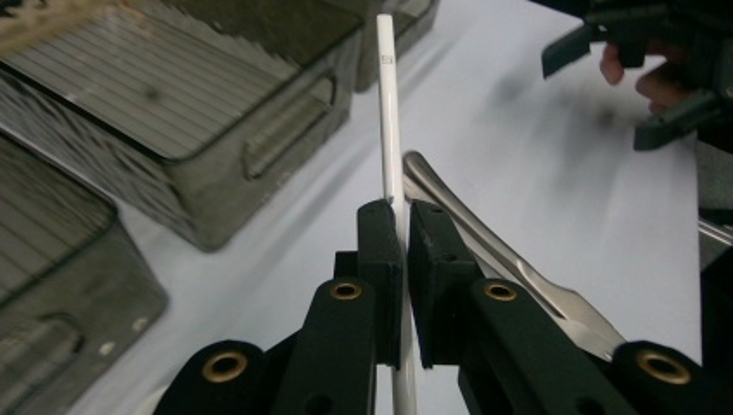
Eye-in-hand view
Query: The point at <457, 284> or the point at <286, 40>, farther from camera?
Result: I think the point at <286, 40>.
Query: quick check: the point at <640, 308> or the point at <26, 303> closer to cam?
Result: The point at <26, 303> is nearer.
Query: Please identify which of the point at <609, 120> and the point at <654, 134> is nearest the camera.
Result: The point at <654, 134>.
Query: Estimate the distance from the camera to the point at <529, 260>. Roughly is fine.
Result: The point at <529, 260> sits about 23 cm away.
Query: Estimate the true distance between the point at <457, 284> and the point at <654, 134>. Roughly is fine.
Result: It comes to 21 cm.
